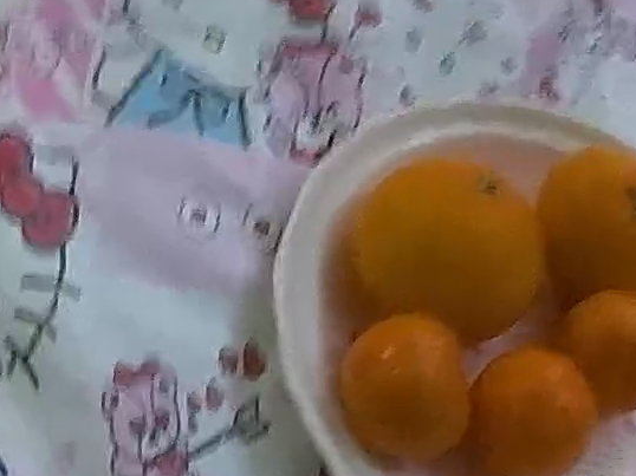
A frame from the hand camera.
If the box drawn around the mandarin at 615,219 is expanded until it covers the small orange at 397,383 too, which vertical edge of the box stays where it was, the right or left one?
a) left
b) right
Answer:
b
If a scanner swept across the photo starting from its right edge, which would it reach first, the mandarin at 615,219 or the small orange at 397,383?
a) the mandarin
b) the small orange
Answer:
a
